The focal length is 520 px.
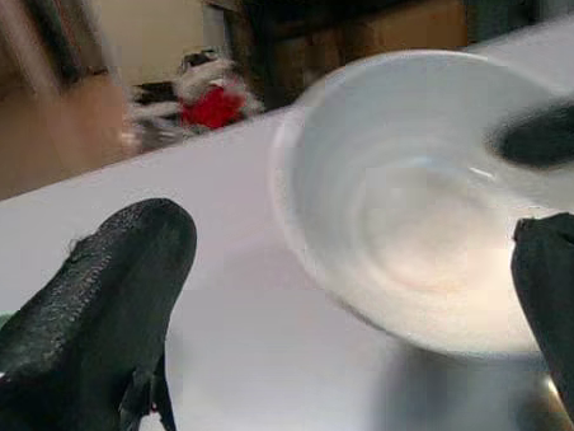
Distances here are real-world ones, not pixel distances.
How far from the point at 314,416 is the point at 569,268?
21.8 centimetres

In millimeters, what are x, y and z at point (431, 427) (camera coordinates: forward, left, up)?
(254, -70, -102)

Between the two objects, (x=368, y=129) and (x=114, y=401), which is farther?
(x=368, y=129)

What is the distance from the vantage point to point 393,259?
0.275 m

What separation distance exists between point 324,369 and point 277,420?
38 millimetres

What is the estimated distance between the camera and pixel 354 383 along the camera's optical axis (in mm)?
284

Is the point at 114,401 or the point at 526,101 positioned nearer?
the point at 114,401

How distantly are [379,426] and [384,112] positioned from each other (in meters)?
0.165

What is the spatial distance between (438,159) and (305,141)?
8.8cm

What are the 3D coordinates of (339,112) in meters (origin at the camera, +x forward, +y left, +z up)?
(0.277, -0.028, 0.055)

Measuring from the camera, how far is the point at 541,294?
0.088 m

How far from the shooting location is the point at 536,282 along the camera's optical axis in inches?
3.54

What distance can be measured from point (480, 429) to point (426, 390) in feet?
0.105

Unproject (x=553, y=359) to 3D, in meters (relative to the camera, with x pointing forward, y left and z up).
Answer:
(0.085, -0.044, -0.024)

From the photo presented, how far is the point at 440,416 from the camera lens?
0.257m

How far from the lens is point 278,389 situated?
0.292 m

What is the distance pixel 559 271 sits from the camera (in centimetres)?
8.3

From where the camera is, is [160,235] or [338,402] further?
[338,402]

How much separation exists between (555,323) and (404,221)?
0.207 meters

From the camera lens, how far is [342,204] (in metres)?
0.279

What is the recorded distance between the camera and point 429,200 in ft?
0.964
